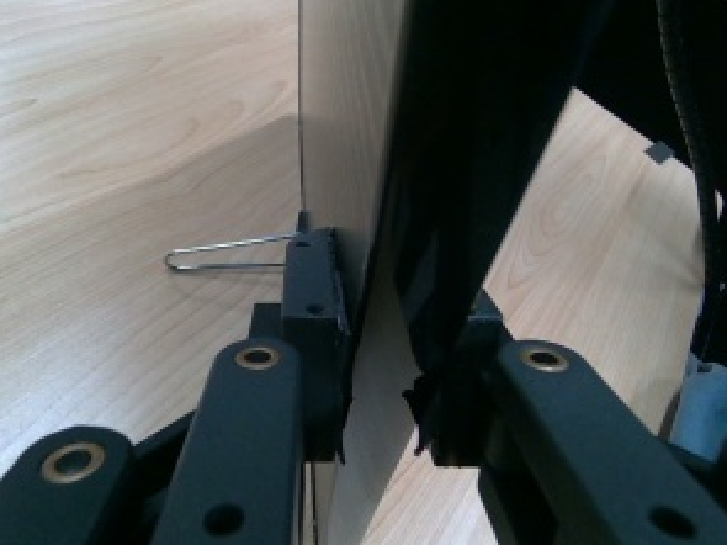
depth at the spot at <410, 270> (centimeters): 6.5
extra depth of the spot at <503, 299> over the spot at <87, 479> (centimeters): 30.4
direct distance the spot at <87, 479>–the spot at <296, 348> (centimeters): 3.5
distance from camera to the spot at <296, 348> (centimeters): 8.1
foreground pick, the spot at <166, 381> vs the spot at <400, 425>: spot at <400, 425>
